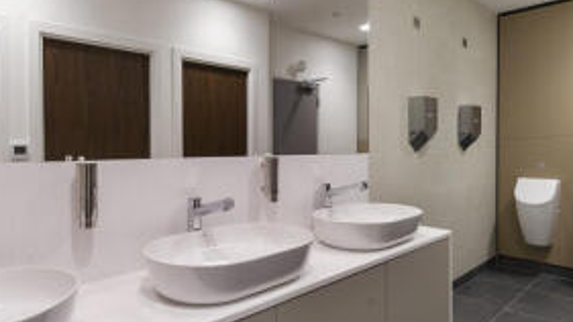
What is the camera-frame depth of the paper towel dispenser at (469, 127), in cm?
326.0
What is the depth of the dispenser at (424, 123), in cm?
265.1
